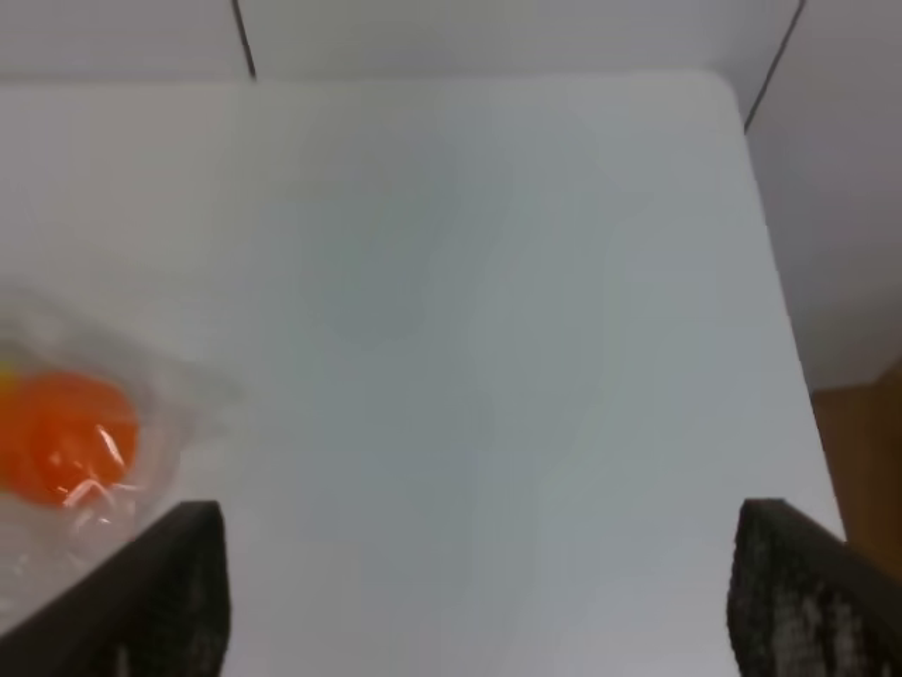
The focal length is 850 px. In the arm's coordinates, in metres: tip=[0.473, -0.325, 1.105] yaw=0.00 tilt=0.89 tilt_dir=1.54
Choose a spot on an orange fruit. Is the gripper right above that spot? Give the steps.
Orange fruit: at (64, 439)
Where the gripper would land: below the image
Offset right in the image ≈ -0.215 m
Offset up in the image ≈ 0.161 m
Image right, in the arm's axes = (cos(yaw), sin(yaw)) = (cos(0.00), sin(0.00)) = (1.000, 0.000)
Image up, in the arm's axes = (-sin(yaw), cos(yaw)) = (0.000, 1.000)
Move = offset right · image right + offset up · image up = -0.215 · (1.000, 0.000) + 0.161 · (0.000, 1.000) = (-0.215, 0.161) m
Goal = tip + move = (0.473, -0.325) + (-0.215, 0.161) = (0.258, -0.164) m
Length of the move = √((-0.215)² + 0.161²) = 0.269 m
Lined up (within 0.02 m)? 0.269 ≥ 0.02, so no
